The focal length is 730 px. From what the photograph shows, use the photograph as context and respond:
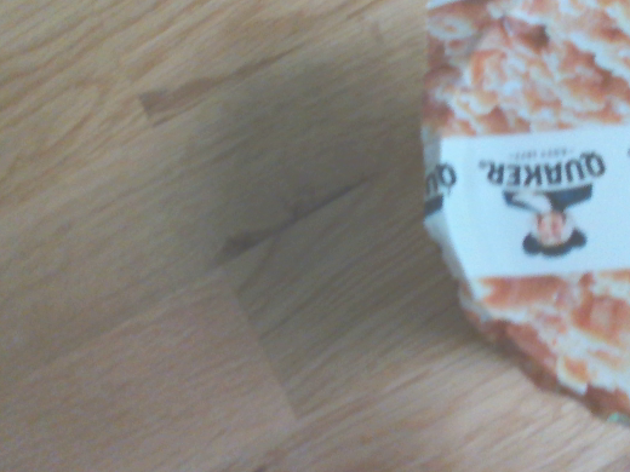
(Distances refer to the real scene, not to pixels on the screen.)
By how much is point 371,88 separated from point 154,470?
0.456 ft

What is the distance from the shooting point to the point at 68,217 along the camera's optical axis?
9.72 inches

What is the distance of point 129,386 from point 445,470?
0.332 ft

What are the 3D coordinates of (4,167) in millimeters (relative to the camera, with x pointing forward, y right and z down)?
(252, -106, -24)

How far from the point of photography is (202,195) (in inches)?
9.53

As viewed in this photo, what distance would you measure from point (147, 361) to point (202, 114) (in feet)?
0.273

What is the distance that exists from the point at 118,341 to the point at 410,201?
0.343ft

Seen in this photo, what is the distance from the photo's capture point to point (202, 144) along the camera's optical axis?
0.244 metres

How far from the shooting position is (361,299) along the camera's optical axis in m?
0.234

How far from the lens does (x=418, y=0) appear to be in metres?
0.245

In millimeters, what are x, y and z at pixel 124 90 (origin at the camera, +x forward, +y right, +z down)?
(252, -66, -50)

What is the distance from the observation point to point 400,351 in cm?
23.0

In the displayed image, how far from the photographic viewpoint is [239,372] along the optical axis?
23.4 cm

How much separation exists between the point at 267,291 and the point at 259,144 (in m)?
0.048

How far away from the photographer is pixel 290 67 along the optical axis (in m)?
0.244

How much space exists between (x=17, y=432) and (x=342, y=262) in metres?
0.116

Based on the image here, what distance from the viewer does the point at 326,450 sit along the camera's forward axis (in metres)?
0.228

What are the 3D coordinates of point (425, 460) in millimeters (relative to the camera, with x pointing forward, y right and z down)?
(225, 33, 68)
